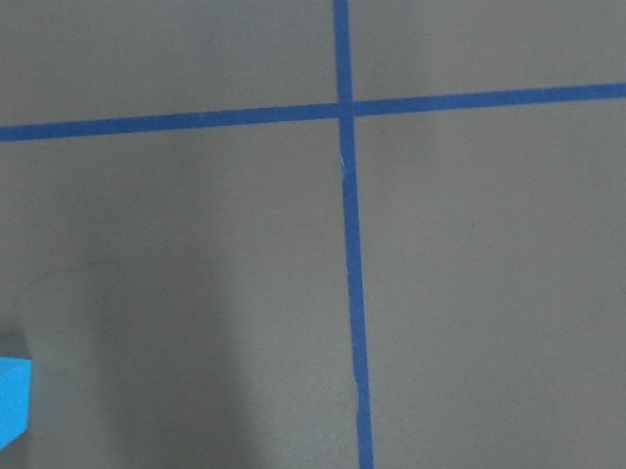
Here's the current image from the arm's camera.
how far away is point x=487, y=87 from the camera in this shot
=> I'd estimate 35.7 cm.
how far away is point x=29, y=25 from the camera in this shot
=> I'd estimate 34.4 cm.
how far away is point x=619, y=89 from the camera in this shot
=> I'd estimate 36.1 cm.
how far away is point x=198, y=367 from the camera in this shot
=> I'd estimate 35.9 cm.
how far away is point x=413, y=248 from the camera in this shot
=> I'd estimate 36.0 cm.
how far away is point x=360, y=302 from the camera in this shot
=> I'd estimate 36.1 cm.
